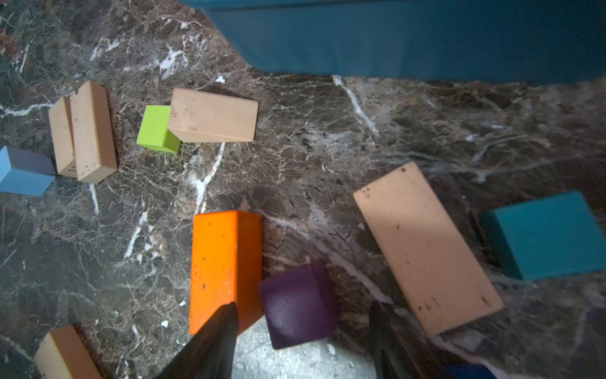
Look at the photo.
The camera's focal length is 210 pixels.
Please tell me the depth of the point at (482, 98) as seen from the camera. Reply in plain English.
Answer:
Estimated at 11.3 cm.
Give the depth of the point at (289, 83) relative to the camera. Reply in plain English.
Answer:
It's 15.0 cm away.
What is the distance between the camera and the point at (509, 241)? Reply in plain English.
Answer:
8.9 cm.
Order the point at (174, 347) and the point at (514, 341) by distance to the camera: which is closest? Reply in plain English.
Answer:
Pretty sure it's the point at (514, 341).
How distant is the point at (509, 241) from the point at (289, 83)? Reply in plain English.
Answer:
I'd say 14.6 cm.
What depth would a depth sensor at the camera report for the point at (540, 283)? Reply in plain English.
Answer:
9.5 cm.
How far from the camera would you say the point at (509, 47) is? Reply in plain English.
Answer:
8.5 cm or so.
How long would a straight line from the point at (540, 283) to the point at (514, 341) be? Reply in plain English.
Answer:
2.7 cm
